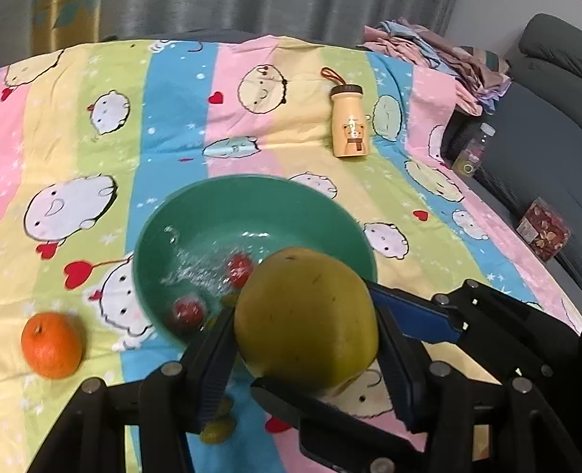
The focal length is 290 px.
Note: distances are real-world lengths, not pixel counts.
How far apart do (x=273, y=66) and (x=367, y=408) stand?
20.64 inches

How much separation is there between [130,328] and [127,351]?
2.6 centimetres

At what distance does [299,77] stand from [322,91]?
0.174 ft

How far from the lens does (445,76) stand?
22.03 inches

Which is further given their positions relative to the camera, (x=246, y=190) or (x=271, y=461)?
(x=246, y=190)

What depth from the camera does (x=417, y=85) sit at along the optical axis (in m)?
0.571

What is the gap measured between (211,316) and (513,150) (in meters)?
0.761

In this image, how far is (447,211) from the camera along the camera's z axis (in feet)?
1.605

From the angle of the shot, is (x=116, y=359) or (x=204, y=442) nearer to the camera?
(x=204, y=442)

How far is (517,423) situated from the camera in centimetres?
4.4

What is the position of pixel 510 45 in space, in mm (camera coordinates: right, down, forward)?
(878, -799, 727)

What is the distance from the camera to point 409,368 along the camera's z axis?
74mm

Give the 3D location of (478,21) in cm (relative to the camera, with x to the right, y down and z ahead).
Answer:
(81.0, -96.9, 81.2)

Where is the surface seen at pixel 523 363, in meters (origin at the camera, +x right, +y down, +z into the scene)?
(0.095, 0.053, 0.082)

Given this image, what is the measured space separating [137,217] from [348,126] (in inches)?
15.01

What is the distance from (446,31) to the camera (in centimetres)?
98.6

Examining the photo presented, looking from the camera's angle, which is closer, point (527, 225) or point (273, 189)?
point (273, 189)

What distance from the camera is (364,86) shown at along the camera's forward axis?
1.766ft

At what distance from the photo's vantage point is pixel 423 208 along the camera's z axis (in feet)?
1.510

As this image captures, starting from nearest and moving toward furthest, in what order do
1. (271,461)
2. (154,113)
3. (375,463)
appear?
(375,463) < (271,461) < (154,113)

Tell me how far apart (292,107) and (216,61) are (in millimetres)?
169

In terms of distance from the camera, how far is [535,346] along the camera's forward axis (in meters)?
0.089

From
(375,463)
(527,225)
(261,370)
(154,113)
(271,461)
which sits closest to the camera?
(375,463)
